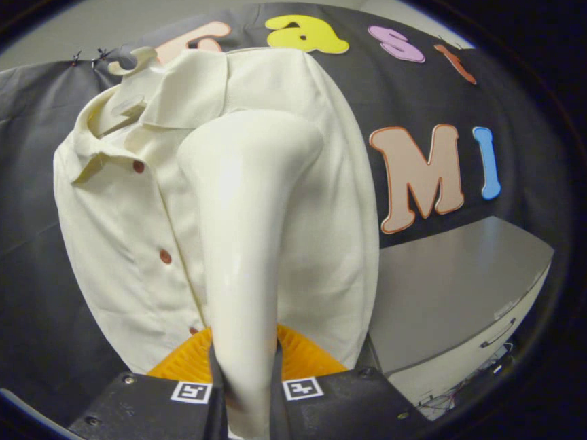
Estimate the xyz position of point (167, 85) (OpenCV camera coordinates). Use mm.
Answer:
(-103, -146, 142)

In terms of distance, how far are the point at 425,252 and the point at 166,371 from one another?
449 millimetres

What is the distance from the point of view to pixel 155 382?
0.049 meters

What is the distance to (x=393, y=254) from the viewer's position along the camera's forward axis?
1.350ft

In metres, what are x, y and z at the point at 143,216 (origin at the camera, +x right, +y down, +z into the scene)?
(-0.129, -0.005, 0.163)

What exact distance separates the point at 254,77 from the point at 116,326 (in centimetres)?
36.3

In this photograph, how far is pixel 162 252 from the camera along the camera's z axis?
168mm

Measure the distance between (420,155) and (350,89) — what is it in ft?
0.790

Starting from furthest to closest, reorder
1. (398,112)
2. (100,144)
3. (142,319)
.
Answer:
(398,112) → (142,319) → (100,144)

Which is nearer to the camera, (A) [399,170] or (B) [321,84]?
(B) [321,84]

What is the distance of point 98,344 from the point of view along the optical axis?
287 mm

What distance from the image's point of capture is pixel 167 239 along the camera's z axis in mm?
166

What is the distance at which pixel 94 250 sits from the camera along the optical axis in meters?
0.170

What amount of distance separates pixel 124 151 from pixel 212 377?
200 mm

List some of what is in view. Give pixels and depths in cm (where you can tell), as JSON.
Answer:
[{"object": "hanging shirt", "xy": [157, 208], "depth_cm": 16.1}, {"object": "steamer", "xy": [246, 240]}]

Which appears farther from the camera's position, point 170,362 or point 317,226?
point 317,226

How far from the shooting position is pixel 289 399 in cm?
5.3

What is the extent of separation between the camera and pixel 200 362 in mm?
78
